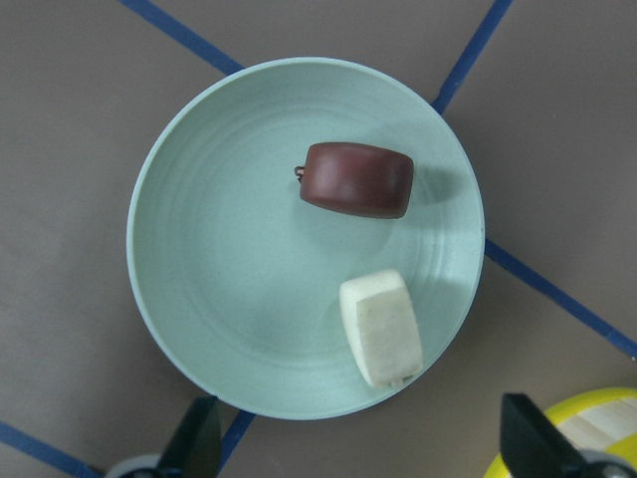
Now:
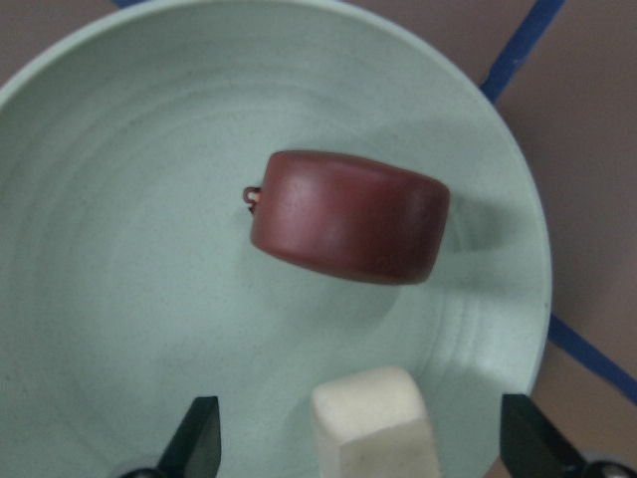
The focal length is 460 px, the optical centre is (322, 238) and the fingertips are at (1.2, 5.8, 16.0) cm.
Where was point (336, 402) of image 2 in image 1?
[353, 284]
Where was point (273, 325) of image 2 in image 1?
[314, 252]
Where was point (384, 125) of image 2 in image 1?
[375, 128]
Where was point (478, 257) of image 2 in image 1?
[440, 206]
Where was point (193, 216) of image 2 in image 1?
[266, 186]
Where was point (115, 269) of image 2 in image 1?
[223, 219]
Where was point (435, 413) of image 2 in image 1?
[421, 309]
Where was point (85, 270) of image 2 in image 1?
[206, 220]
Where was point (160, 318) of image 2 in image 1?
[248, 248]
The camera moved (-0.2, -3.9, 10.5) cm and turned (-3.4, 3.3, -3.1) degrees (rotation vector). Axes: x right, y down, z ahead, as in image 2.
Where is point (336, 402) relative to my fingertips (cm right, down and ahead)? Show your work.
Match in image 1: (353, 284)
Lens distortion: small
With the camera's turn undone = (353, 284) rotated by (3.4, -3.3, 3.1) degrees = (325, 257)
Parallax in y = 257 - 402 = -145 px
Pixels from centre = 257 - 238 = 19 px
Depth = (focal length · move down - pixels from centre · move ahead) / parallax = (460 · (-3.9) - 19 · 10.5) / (-145) = (-1794 - 199.5) / (-145) = -1993.5 / (-145) = 13.7 cm
Right of the camera = (x - centre x) · depth / focal length = (336 - 322) · 13.7 / 460 = 0.4 cm
Down from the camera = (y - centre y) · depth / focal length = (402 - 238) · 13.7 / 460 = 4.9 cm
From the fingertips = (right, down, depth) - fingertips = (0.4, 4.9, 13.7) - (1.2, 5.8, 16.0) = (-0.8, -0.9, -2.3) cm
Would the fingertips close on that exact spot? maybe
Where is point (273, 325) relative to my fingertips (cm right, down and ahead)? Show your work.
Match in image 1: (314, 252)
Lens distortion: small
With the camera's turn undone = (314, 252) rotated by (3.4, -3.3, 3.1) degrees = (287, 224)
Parallax in y = 224 - 325 = -101 px
Pixels from centre = 224 - 238 = -14 px
Depth = (focal length · move down - pixels from centre · move ahead) / parallax = (460 · (-3.9) - (-14) · 10.5) / (-101) = (-1794 - (-147)) / (-101) = -1647 / (-101) = 16.3 cm
Right of the camera = (x - centre x) · depth / focal length = (273 - 322) · 16.3 / 460 = -1.7 cm
Down from the camera = (y - centre y) · depth / focal length = (325 - 238) · 16.3 / 460 = 3.1 cm
From the fingertips = (right, down, depth) - fingertips = (-1.7, 3.1, 16.3) - (1.2, 5.8, 16.0) = (-2.9, -2.7, 0.3) cm
Would the fingertips close on that exact spot? no
